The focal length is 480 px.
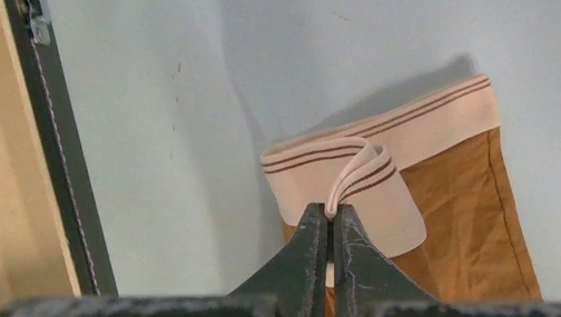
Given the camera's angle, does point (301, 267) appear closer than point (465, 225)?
Yes

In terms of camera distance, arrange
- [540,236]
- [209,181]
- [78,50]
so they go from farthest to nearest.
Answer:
[540,236], [209,181], [78,50]

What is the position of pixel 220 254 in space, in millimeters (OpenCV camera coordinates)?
(-33, 55, 280)

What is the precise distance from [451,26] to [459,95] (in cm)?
4.4

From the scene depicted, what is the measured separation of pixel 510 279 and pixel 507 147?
0.093 metres

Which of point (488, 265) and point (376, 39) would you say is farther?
point (488, 265)

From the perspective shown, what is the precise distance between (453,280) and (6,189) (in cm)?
26.0

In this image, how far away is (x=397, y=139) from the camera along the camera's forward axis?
28.4cm

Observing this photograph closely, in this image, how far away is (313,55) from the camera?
274 millimetres

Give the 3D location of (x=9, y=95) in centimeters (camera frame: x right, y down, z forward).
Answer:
(-12.7, -3.0, 24.3)

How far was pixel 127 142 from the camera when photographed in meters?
0.261

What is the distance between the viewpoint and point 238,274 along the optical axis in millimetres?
284

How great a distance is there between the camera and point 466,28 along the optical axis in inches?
11.45

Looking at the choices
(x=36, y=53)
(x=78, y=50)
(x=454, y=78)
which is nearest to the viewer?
(x=36, y=53)

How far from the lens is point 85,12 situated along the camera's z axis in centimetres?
24.8

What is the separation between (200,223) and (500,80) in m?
0.210

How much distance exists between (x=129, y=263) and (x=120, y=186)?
1.68 inches

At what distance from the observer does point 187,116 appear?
0.869 ft

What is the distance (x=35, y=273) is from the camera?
0.842ft

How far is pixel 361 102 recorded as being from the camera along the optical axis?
0.284 m

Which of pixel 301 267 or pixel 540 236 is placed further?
pixel 540 236

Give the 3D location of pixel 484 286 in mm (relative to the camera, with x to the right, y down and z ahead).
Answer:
(140, 88, 314)

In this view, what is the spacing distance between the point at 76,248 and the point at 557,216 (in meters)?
0.310
